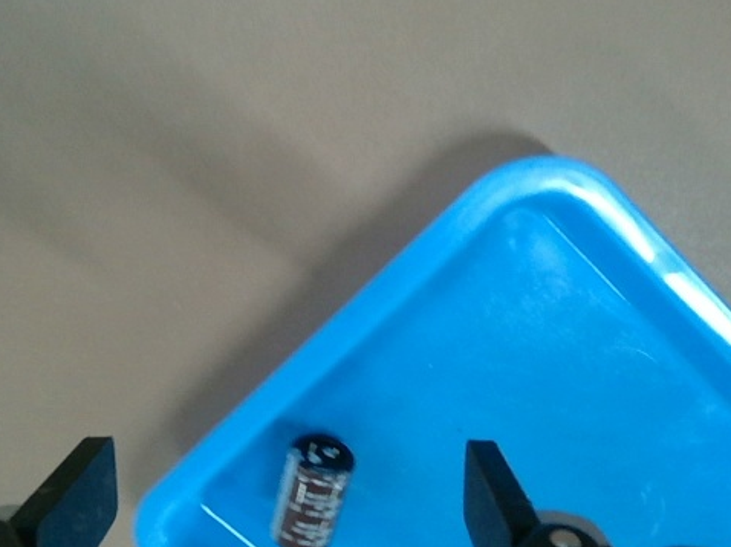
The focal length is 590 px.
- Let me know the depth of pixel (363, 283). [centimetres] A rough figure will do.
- 26 cm
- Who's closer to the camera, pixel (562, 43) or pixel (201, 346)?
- pixel (562, 43)
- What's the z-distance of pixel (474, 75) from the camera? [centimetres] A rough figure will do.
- 23 cm
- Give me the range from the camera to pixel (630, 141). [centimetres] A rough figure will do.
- 24 cm
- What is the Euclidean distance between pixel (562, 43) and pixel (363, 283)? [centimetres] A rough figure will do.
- 13 cm
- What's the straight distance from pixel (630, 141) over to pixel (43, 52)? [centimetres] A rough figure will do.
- 24 cm
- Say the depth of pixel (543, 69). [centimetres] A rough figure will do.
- 23 cm
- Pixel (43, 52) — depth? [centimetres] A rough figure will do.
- 23 cm
